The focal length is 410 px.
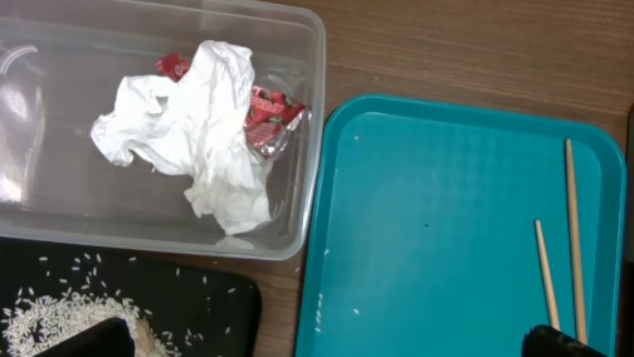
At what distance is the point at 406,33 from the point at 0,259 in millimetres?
439

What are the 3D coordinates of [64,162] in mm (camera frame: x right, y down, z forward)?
(-235, -14, 387)

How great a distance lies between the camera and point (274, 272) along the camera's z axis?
0.385m

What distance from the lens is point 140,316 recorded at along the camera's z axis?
371 millimetres

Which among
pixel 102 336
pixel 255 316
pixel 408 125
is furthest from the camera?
pixel 408 125

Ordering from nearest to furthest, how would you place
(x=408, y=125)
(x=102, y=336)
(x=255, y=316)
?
(x=102, y=336) → (x=255, y=316) → (x=408, y=125)

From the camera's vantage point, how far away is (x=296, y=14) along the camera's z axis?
31.0cm

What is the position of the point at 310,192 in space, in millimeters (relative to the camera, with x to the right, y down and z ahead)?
(-5, 12, 334)

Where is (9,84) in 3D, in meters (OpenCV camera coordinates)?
(-0.287, -0.087, 0.391)

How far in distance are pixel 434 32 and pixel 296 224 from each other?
24.0cm

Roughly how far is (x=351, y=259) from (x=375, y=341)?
80 millimetres

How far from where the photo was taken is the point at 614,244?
388mm

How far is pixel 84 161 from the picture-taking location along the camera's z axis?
38.8 centimetres

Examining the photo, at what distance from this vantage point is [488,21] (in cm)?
42.2

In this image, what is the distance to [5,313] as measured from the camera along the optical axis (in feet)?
1.202

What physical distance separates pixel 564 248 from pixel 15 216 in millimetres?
522

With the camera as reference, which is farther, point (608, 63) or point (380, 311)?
point (608, 63)

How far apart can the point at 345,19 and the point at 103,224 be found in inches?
11.98

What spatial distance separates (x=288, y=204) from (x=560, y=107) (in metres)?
0.296

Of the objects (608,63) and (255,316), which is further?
(608,63)

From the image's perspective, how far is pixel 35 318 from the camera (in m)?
0.367

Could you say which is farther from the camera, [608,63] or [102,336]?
[608,63]

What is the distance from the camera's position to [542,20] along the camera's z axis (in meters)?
0.426
